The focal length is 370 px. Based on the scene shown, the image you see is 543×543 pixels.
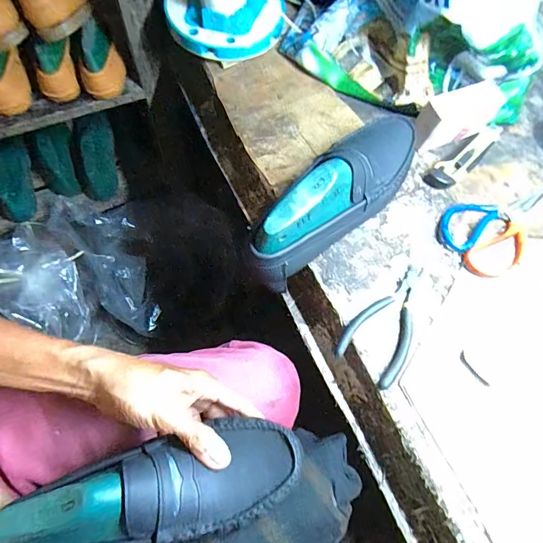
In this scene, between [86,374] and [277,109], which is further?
[277,109]

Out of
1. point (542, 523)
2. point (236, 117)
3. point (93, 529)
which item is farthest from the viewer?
point (236, 117)

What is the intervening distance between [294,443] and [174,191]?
0.80m

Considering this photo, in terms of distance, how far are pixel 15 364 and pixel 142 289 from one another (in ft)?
1.77

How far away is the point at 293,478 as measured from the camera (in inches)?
12.89

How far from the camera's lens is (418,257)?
0.46m

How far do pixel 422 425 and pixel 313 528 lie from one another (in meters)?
0.14

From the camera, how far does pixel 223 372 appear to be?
424 millimetres

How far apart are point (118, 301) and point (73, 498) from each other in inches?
23.56

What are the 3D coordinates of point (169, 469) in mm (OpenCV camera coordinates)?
(-89, 172, 325)

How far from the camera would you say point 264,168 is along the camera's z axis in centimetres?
50.5

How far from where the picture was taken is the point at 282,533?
343mm

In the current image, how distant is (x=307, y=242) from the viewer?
1.314ft

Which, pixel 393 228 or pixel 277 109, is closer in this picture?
pixel 393 228

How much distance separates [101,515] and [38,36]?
2.294 ft

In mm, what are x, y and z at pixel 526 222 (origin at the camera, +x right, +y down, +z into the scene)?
(339, -65, 496)

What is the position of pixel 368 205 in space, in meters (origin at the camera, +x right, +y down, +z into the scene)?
(0.113, -0.076, 0.435)

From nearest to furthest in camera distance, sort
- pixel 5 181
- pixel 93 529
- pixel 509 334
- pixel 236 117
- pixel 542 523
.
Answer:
1. pixel 93 529
2. pixel 542 523
3. pixel 509 334
4. pixel 236 117
5. pixel 5 181

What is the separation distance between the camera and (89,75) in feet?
2.15

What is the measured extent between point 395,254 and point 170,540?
373mm

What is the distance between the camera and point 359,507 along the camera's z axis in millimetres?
912

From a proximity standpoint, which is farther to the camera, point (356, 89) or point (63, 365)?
point (356, 89)

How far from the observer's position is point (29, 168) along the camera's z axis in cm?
88.7
